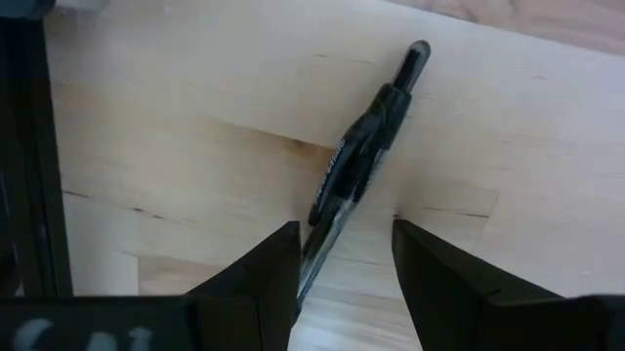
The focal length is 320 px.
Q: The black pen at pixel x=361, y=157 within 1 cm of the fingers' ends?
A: Nope.
